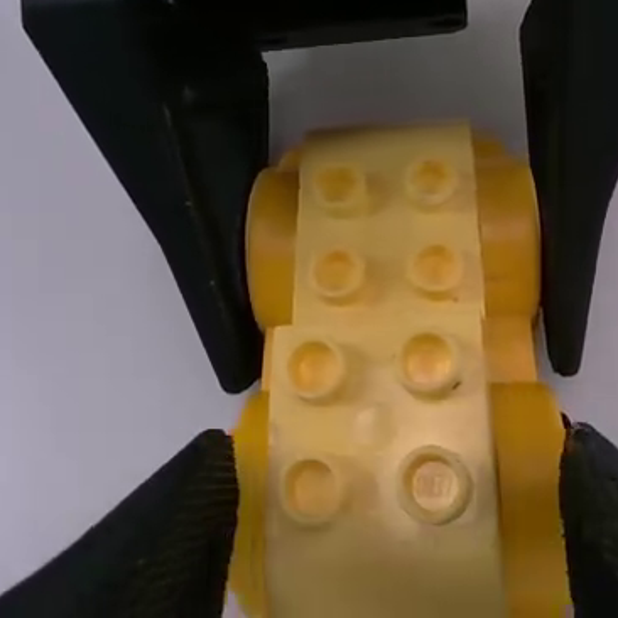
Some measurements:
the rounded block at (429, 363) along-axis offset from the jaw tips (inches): 0.4
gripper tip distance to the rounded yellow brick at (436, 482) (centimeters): 0.6
